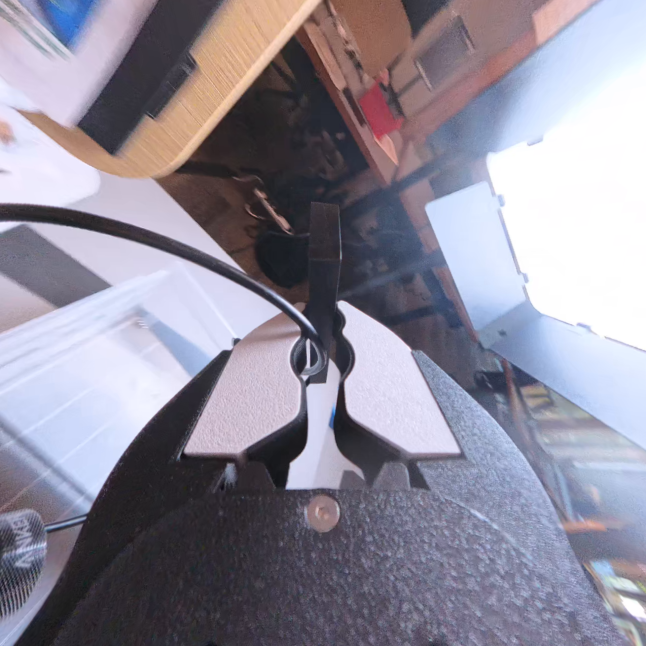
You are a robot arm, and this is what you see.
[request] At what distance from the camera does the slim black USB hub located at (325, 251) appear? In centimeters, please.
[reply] Roughly 8.8 centimeters.
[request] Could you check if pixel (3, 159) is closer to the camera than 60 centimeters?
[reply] Yes.
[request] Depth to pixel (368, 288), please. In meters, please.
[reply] Roughly 0.476 meters.
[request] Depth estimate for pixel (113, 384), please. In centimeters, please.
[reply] Roughly 26.4 centimeters.
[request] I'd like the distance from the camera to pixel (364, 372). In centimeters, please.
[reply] Roughly 8.6 centimeters.
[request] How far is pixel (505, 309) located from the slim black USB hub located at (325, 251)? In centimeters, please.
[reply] Roughly 35.2 centimeters.
